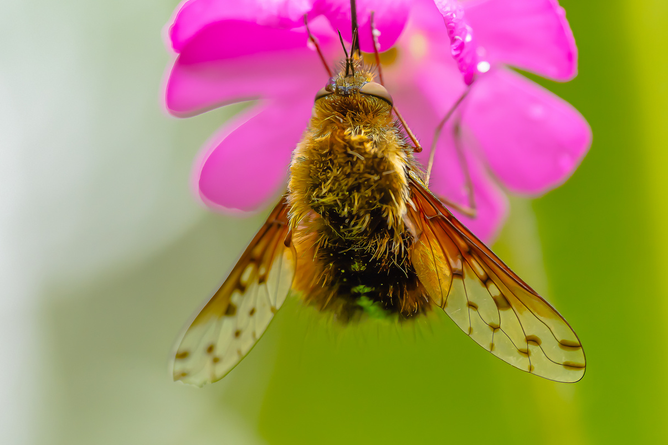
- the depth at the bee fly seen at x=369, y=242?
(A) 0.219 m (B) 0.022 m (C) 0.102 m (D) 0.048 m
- (D)
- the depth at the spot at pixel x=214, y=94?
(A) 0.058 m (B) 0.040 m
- (A)
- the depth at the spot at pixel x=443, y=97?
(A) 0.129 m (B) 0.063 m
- (B)
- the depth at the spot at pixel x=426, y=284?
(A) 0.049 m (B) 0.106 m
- (A)
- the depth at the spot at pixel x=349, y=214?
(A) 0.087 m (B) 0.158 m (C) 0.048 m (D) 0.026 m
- (C)
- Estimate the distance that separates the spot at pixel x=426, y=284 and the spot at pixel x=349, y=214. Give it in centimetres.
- 0.5 cm
